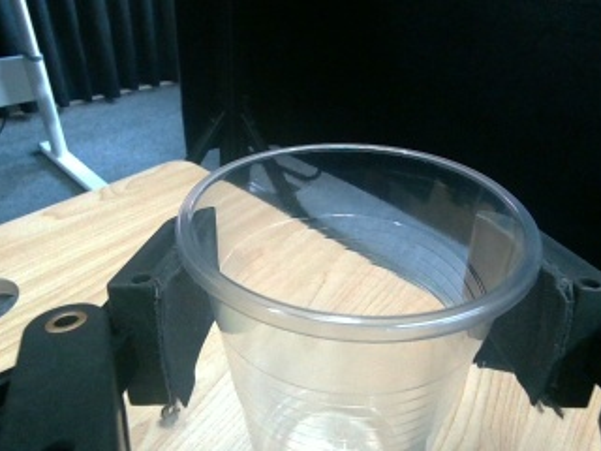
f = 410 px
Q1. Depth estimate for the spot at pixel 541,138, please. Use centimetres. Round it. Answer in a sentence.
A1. The distance from the camera to the spot at pixel 541,138 is 91 cm.

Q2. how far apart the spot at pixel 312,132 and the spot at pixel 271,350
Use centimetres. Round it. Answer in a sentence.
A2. A straight line from the spot at pixel 312,132 to the spot at pixel 271,350 would be 140 cm long.

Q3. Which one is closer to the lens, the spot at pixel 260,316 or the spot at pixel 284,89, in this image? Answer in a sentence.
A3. Comparing how far the spot at pixel 260,316 and the spot at pixel 284,89 are from the camera, the nearer is the spot at pixel 260,316.

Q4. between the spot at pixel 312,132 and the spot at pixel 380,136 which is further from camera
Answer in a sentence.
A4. As for the spot at pixel 312,132 and the spot at pixel 380,136, the farther away is the spot at pixel 312,132.

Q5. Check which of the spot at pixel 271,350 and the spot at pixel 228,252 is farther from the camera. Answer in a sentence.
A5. Between the spot at pixel 271,350 and the spot at pixel 228,252, the more distant from the lens is the spot at pixel 228,252.

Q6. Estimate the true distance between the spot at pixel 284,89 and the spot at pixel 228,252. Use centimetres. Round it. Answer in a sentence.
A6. Between the spot at pixel 284,89 and the spot at pixel 228,252, the distance is 144 cm.

